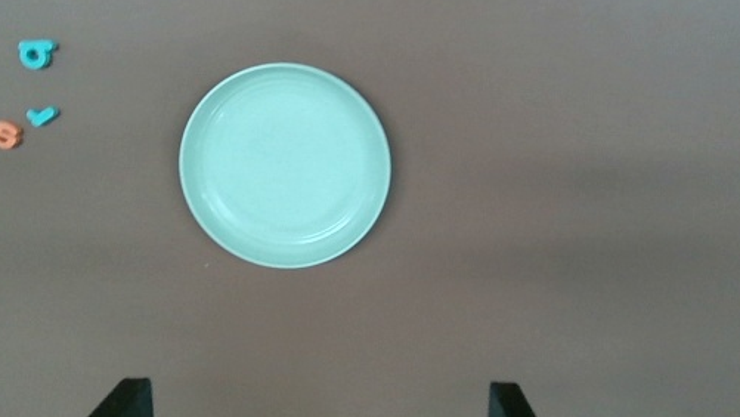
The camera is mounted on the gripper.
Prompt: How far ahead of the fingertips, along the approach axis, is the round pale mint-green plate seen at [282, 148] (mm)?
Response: Approximately 401 mm.

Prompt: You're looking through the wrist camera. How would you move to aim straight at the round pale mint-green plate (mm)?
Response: Left: 64 mm and up: 51 mm.

